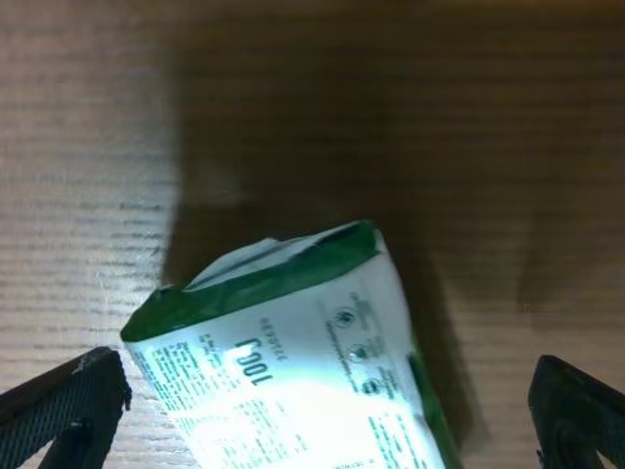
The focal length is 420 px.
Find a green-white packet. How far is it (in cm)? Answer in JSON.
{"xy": [271, 345], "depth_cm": 8.0}
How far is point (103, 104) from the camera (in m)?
0.095
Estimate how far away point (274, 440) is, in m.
0.088
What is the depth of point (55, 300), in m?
0.112
